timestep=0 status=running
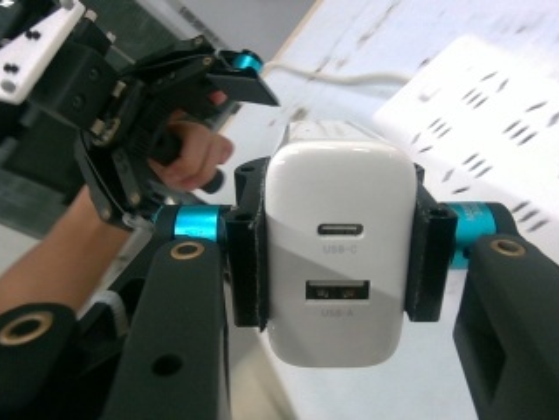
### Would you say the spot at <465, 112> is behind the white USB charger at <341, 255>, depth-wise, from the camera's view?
yes

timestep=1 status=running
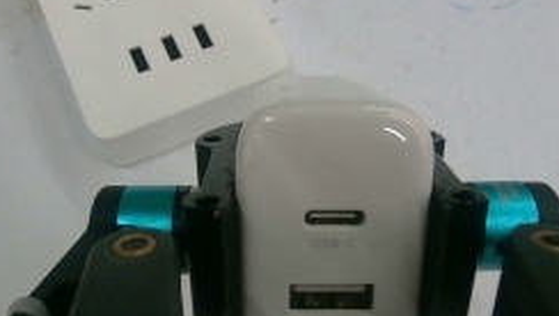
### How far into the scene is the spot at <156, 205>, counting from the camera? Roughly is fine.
Close to 9 cm.

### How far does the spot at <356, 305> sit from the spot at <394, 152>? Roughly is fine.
Around 3 cm, point to point.

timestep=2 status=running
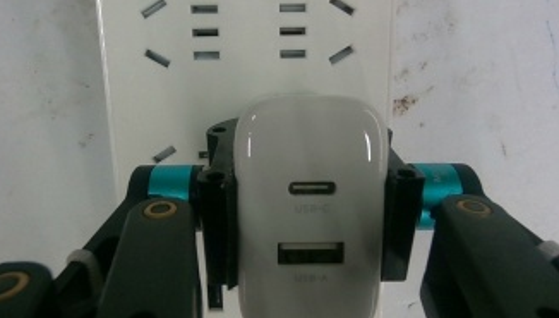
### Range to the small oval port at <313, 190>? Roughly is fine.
The small oval port at <313, 190> sits about 8 cm away.

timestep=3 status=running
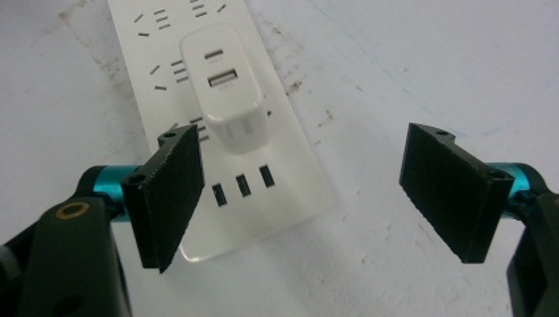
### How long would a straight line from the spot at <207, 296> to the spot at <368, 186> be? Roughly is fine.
Best guess: 12 cm.

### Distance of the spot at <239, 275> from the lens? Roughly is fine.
17 cm, roughly.

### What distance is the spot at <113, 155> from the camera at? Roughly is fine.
Roughly 19 cm.

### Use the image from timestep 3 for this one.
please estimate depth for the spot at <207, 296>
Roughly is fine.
17 cm from the camera.

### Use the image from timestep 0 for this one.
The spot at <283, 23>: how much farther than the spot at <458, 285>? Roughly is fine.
230 cm farther.

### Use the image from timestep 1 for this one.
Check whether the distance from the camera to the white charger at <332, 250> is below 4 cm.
no

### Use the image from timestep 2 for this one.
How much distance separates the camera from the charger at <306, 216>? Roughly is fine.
8 cm.

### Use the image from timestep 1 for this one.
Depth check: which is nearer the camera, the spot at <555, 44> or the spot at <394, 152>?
Looks like the spot at <394, 152>.

